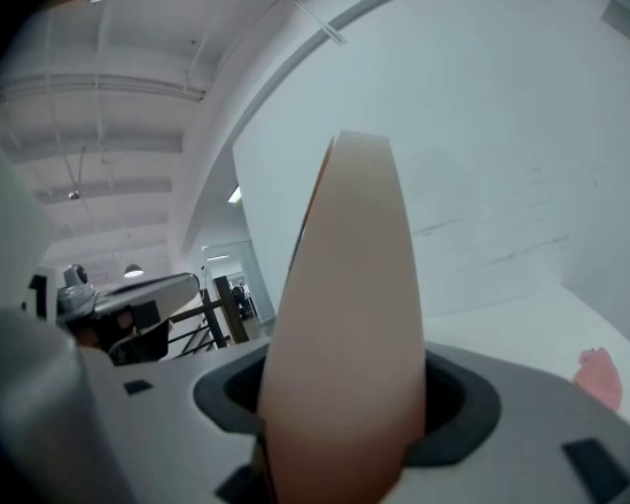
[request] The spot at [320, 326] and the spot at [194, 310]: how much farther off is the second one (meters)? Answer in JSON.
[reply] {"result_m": 1.502}
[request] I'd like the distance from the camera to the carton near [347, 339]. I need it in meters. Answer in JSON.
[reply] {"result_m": 0.073}
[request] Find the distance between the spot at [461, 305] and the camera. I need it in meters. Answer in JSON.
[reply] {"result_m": 0.416}
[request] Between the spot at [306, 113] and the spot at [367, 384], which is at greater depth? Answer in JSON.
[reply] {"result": "spot at [306, 113]"}
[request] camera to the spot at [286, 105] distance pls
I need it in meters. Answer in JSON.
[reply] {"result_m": 0.775}
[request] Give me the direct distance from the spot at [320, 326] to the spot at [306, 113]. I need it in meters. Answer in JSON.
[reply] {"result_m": 0.928}
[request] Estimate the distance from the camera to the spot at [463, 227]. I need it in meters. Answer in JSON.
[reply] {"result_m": 0.391}
